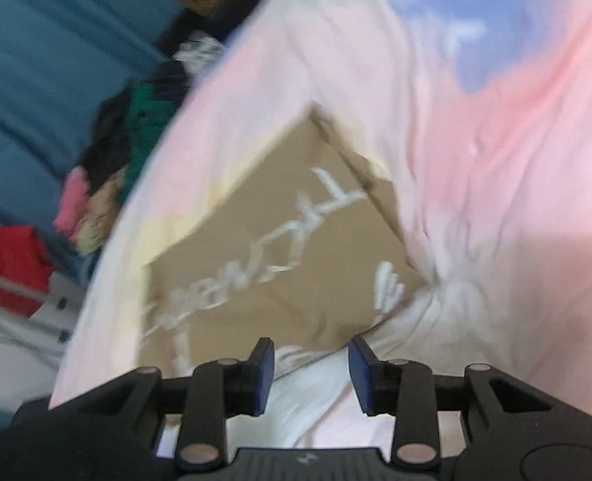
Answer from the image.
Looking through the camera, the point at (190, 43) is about 125.6 cm away.
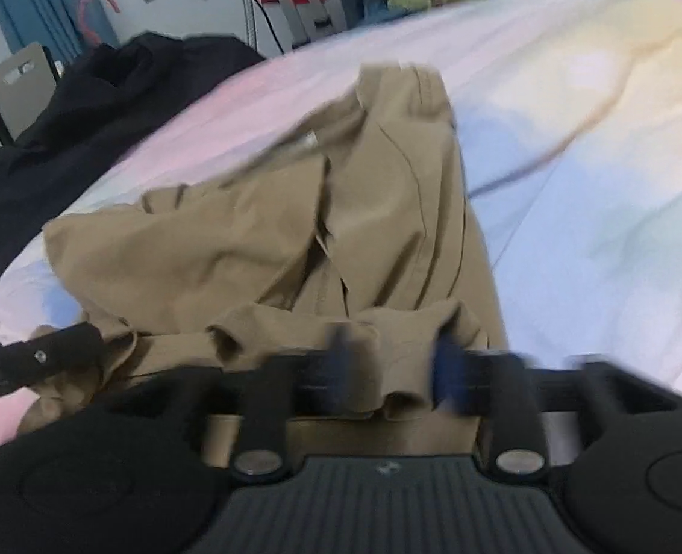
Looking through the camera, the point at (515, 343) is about 17.8 cm away.
